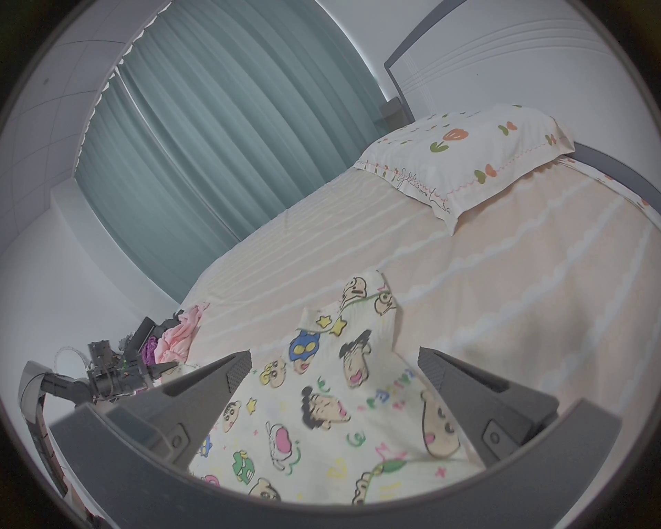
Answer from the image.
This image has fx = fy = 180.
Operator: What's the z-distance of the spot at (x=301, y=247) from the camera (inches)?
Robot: It's roughly 19.4 inches from the lens.
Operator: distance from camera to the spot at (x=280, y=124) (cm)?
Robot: Roughly 104.0 centimetres.
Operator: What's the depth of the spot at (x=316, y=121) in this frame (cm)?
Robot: 104.9 centimetres from the camera.
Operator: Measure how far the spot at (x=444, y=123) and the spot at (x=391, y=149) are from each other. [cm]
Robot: Around 18.2 centimetres.
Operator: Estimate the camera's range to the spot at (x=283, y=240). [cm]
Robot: Maybe 64.2 centimetres.
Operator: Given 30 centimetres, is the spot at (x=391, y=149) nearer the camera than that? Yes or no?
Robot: No
